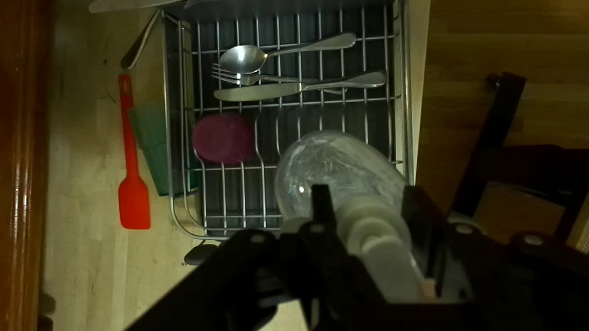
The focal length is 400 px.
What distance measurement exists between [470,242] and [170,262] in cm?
62.3

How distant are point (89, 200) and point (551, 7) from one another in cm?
151.8

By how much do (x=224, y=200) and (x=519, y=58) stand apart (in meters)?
1.245

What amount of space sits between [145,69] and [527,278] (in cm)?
65.7

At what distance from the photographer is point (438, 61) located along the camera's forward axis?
1422mm

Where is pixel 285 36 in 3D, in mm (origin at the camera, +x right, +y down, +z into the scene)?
(-14, -185, 572)

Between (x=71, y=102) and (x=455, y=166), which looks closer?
(x=71, y=102)

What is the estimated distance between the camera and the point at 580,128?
1.350 meters

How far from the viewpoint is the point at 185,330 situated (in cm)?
8.4

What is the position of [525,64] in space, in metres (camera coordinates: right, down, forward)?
(0.789, -0.347, 1.376)

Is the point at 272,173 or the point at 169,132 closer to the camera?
the point at 169,132

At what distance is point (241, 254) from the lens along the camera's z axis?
0.110 metres

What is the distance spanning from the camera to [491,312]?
0.271ft

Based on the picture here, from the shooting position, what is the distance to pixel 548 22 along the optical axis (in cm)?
136.3

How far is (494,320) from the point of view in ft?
0.261

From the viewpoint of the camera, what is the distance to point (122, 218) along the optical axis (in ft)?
2.206
